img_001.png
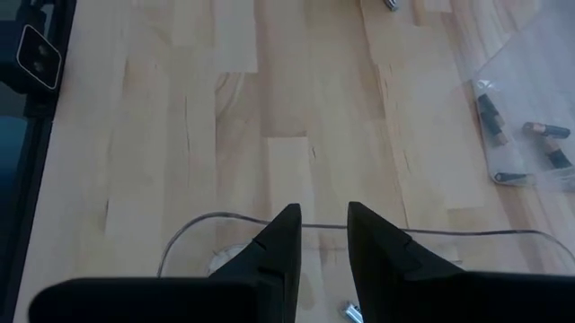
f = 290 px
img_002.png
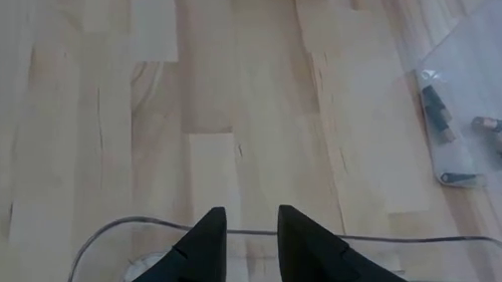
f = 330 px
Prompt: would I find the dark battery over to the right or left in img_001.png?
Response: right

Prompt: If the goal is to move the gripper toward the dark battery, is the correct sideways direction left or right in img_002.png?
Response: right

